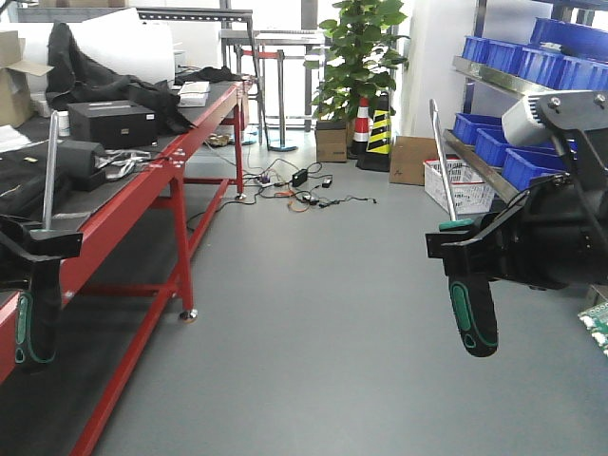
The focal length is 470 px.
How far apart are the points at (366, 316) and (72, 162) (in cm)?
133.1
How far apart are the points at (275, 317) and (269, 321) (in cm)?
3.7
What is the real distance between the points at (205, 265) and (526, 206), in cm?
225.4
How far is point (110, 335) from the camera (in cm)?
202.1
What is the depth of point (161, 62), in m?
2.523
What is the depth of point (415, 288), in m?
2.281
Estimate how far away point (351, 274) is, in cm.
246.6
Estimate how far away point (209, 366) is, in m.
1.823
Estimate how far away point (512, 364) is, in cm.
183.6
